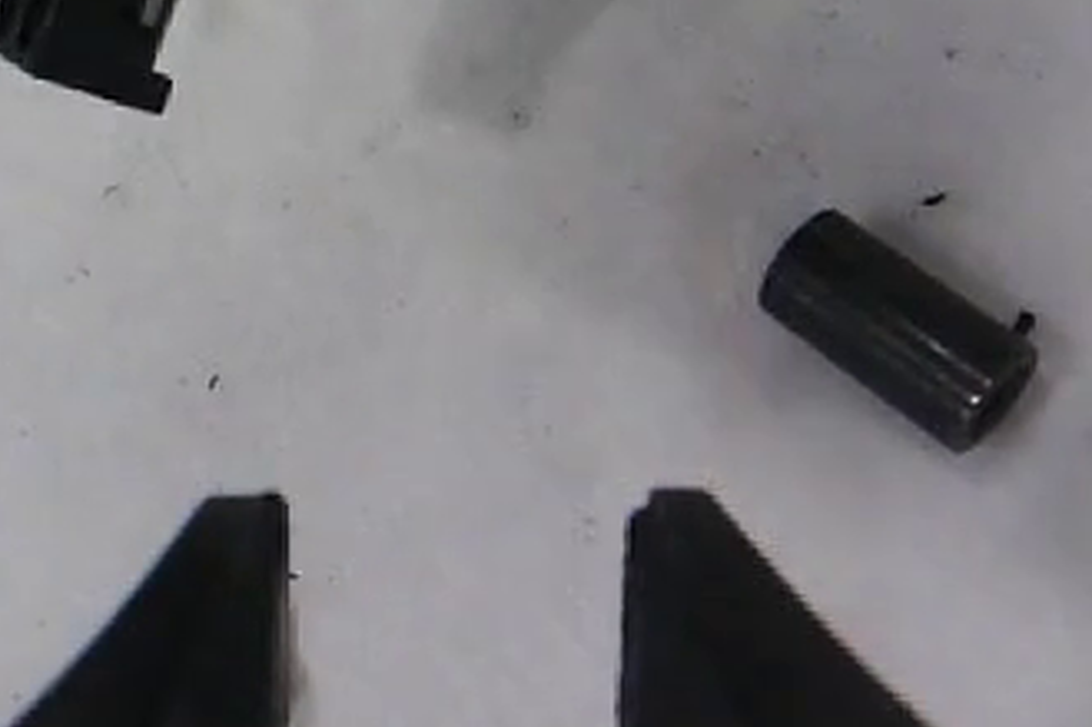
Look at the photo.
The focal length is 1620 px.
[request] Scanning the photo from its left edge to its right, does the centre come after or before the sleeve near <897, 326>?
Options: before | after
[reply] before
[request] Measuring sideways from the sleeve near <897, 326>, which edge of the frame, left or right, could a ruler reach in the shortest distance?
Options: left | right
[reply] right
